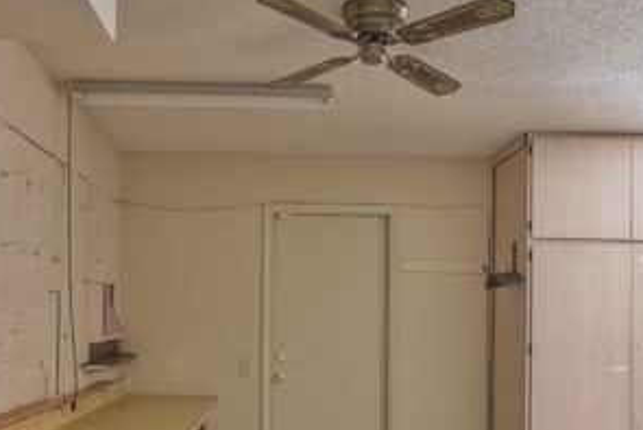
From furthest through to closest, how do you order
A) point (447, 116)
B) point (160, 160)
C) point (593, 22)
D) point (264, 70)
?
point (160, 160) → point (447, 116) → point (264, 70) → point (593, 22)

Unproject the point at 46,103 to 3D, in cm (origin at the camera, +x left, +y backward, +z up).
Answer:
(135, -299, 53)

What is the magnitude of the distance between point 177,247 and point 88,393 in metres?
1.35

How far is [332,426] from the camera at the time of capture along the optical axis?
422cm

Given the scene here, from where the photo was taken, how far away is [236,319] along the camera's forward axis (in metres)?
4.28

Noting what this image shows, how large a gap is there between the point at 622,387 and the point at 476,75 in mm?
2148

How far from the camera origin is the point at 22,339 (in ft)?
8.46

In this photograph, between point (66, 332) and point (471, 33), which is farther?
point (66, 332)

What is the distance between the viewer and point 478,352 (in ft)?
14.2

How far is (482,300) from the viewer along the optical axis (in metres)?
4.40

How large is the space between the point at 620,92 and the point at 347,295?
2103 millimetres

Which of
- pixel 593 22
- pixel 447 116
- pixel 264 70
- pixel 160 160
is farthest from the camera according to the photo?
pixel 160 160

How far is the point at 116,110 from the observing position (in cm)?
352

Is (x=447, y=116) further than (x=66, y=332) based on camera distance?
Yes

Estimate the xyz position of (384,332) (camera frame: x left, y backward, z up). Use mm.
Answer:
(-457, -4366, -878)

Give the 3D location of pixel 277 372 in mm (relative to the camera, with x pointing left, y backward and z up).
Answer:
(320, -4240, -1148)

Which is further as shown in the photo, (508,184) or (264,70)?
(508,184)

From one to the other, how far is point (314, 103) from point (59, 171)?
1.38 metres

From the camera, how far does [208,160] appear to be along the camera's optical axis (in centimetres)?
446

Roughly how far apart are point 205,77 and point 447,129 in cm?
161

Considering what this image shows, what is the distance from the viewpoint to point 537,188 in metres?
3.89

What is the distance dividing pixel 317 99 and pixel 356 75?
0.91 feet

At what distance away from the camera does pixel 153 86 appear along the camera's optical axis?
10.3 feet
